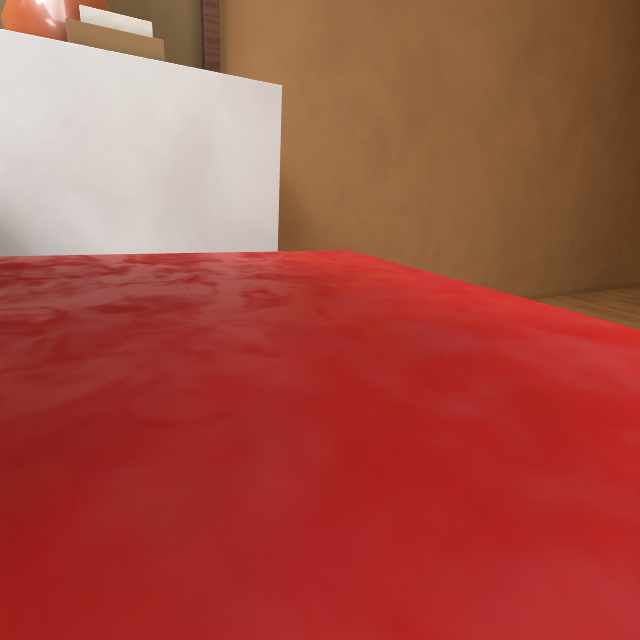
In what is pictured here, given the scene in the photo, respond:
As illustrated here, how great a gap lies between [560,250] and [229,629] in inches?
128.11

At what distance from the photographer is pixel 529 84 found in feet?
7.127

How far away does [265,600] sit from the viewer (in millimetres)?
77

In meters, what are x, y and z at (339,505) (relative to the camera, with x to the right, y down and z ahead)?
(0.005, 0.048, 0.102)

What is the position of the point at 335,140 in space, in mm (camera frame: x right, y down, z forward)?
(67, -781, 1717)

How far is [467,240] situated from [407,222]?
1.579 ft

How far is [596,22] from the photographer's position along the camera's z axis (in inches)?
89.88

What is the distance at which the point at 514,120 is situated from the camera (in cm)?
219.8

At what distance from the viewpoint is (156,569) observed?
0.082 metres

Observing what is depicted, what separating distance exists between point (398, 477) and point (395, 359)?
88 mm

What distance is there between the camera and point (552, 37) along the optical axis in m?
2.152

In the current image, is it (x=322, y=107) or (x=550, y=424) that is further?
(x=322, y=107)

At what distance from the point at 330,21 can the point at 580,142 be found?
1904 millimetres

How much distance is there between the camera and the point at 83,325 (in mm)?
215

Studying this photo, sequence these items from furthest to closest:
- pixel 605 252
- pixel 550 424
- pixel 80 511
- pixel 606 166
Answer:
1. pixel 605 252
2. pixel 606 166
3. pixel 550 424
4. pixel 80 511

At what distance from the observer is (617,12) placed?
7.690ft

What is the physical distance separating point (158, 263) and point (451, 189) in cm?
204.2

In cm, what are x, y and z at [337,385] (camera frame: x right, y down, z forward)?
(0.7, 2.7, 16.5)

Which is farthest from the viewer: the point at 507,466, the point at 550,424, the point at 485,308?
the point at 485,308

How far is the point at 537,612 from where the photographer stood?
0.256 feet

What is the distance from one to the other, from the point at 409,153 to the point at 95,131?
144.2 centimetres

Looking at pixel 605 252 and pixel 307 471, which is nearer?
pixel 307 471

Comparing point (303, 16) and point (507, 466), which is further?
point (303, 16)
